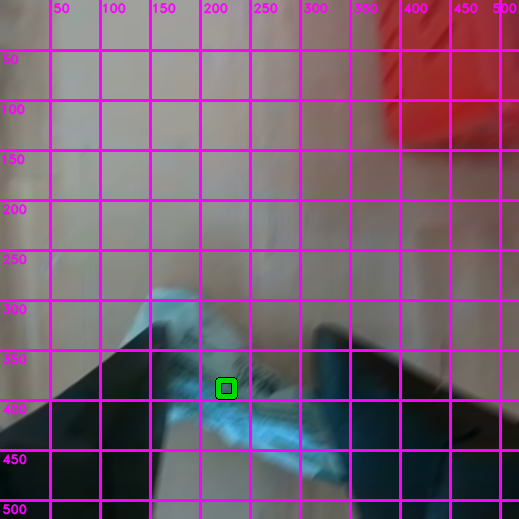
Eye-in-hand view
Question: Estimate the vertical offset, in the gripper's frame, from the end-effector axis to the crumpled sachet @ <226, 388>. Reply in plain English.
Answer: Roughly 0.7 cm down.

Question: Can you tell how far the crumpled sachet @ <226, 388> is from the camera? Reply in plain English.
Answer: Around 10.6 cm.

